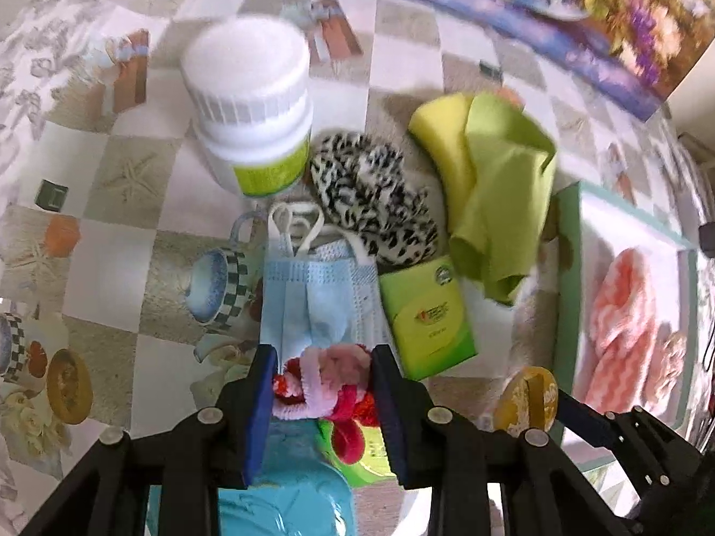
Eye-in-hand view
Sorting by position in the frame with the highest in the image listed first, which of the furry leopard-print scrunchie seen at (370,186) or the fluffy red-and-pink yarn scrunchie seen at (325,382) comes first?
the furry leopard-print scrunchie
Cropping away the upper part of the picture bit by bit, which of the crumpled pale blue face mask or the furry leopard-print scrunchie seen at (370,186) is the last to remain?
the crumpled pale blue face mask
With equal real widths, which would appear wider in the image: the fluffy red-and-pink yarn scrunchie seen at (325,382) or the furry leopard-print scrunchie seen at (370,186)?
the fluffy red-and-pink yarn scrunchie
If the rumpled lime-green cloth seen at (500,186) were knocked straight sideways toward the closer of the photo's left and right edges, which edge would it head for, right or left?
right
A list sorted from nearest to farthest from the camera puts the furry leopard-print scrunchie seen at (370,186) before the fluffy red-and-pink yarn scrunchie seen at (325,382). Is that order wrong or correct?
wrong
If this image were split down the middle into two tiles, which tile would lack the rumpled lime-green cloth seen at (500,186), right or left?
left
